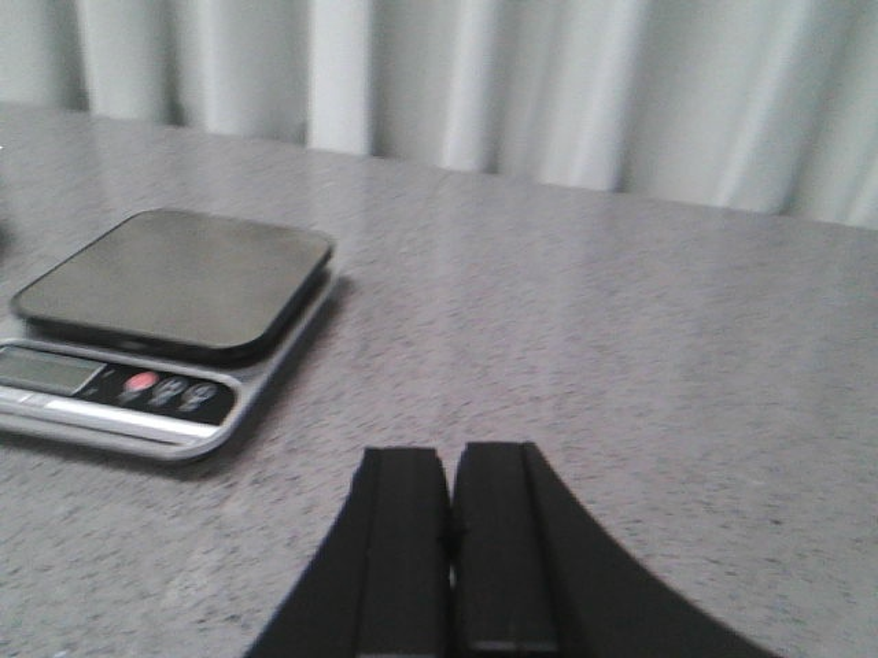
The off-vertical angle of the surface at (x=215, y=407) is 89 degrees.
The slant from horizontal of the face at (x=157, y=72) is 85 degrees.
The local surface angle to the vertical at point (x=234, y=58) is 2 degrees.
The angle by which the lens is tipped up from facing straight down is 58 degrees.
